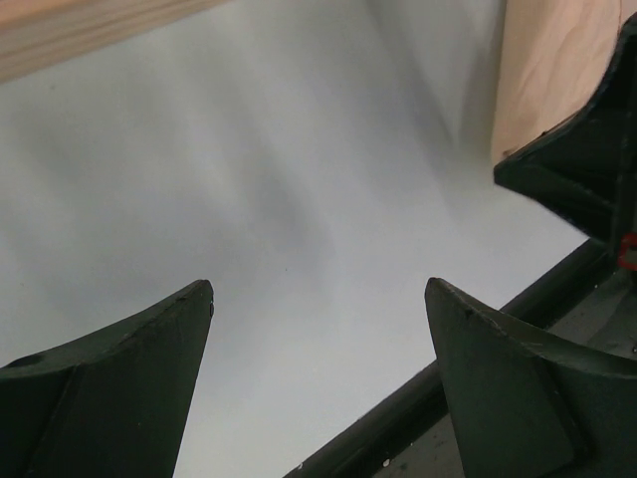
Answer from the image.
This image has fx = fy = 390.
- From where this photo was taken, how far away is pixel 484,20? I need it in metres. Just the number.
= 0.27
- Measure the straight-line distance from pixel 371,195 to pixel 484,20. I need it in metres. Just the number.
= 0.15
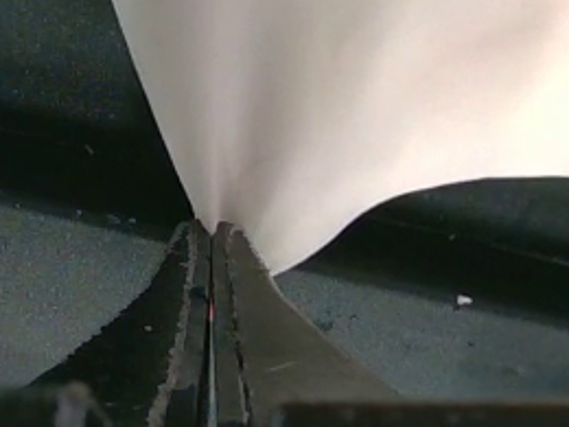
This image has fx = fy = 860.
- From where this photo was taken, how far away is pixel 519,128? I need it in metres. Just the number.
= 0.15
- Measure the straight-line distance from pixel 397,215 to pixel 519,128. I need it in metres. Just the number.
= 0.03
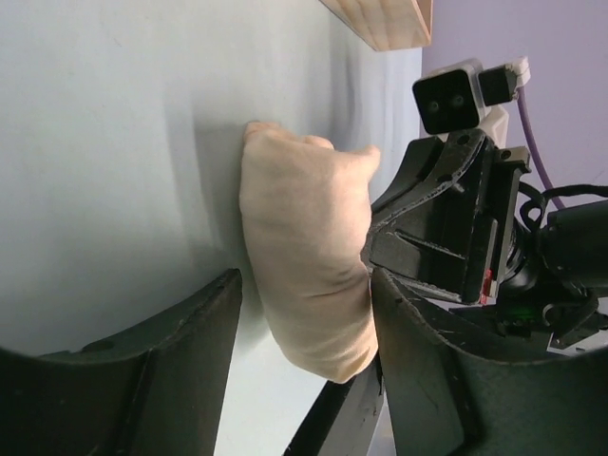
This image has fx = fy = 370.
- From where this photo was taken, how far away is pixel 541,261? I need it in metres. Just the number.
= 0.27
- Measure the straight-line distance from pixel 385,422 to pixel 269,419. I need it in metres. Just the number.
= 0.38
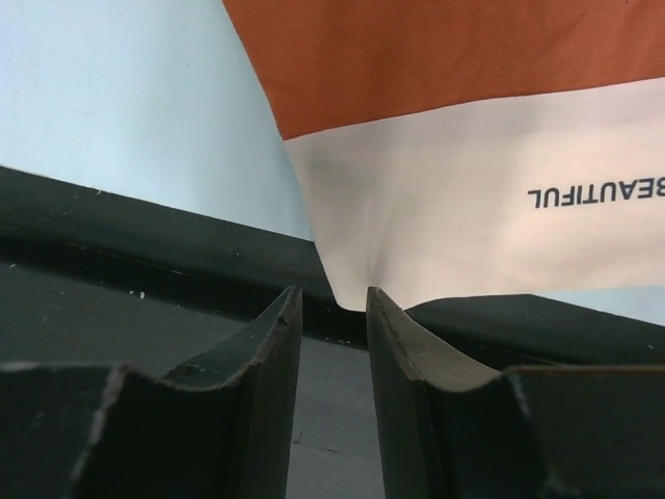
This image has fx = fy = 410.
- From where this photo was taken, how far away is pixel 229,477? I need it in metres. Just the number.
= 0.06
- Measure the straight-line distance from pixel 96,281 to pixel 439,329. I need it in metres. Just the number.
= 0.15
